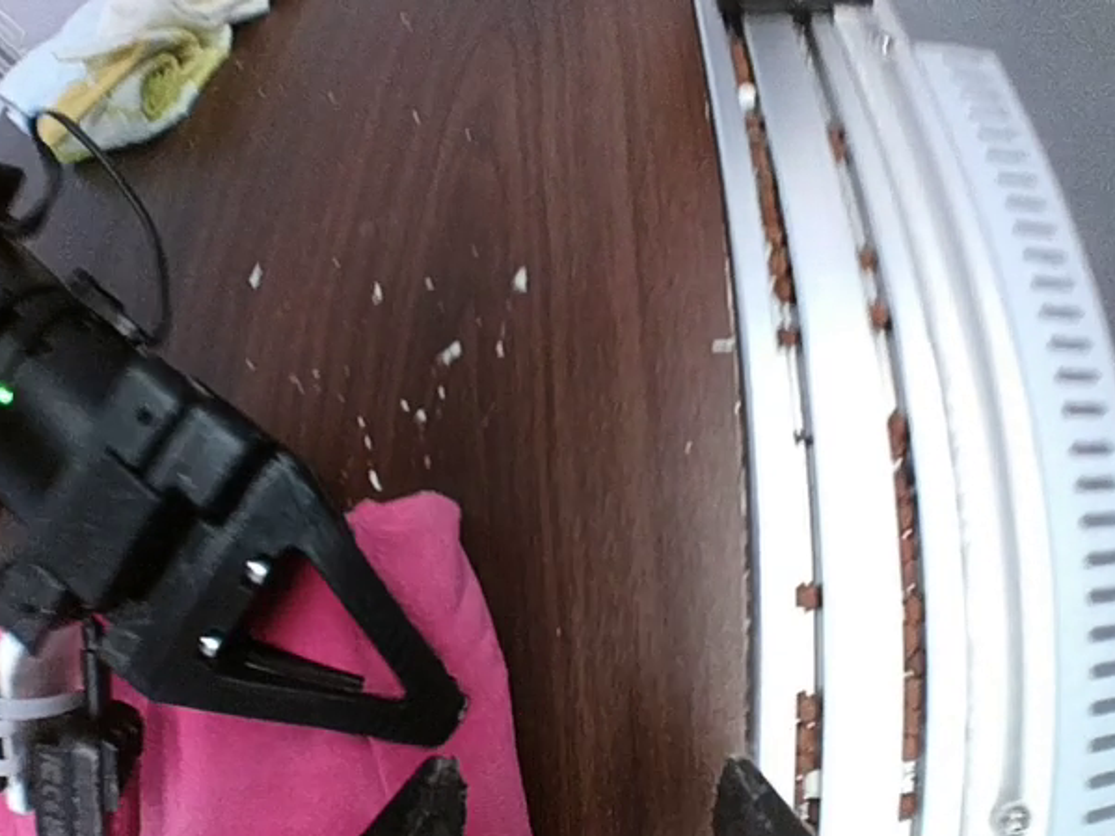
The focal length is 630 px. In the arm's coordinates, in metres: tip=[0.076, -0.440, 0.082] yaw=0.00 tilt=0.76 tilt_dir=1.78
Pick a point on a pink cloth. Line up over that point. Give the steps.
Pink cloth: at (252, 805)
Going straight down, the gripper lands at: (634, 741)
Error right in the picture ~ -0.113 m
Error up in the picture ~ -0.030 m
Picture right, in the arm's axes = (cos(yaw), sin(yaw)) = (cos(0.00), sin(0.00)) = (1.000, 0.000)
Picture up, in the arm's axes = (-sin(yaw), cos(yaw)) = (0.000, 1.000)
Move = error right * picture right + error up * picture up = -0.113 * (1.000, 0.000) + (-0.030) * (0.000, 1.000) = (-0.113, -0.030) m
New position = tip + move = (0.076, -0.440) + (-0.113, -0.030) = (-0.037, -0.470) m
Distance to move = sqrt((-0.113)**2 + (-0.030)**2) = 0.117 m
Lined up already (within 0.02 m)? 0.117 >= 0.02, so no
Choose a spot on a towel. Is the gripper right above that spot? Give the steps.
Towel: at (127, 66)
Going straight down, the gripper lands at: (634, 741)
Error right in the picture ~ -0.263 m
Error up in the picture ~ 0.307 m
Picture right, in the arm's axes = (cos(yaw), sin(yaw)) = (cos(0.00), sin(0.00)) = (1.000, 0.000)
Picture up, in the arm's axes = (-sin(yaw), cos(yaw)) = (0.000, 1.000)
Move = error right * picture right + error up * picture up = -0.263 * (1.000, 0.000) + 0.307 * (0.000, 1.000) = (-0.263, 0.307) m
New position = tip + move = (0.076, -0.440) + (-0.263, 0.307) = (-0.187, -0.133) m
Distance to move = sqrt((-0.263)**2 + 0.307**2) = 0.404 m
Lined up (within 0.02 m)? 0.404 >= 0.02, so no
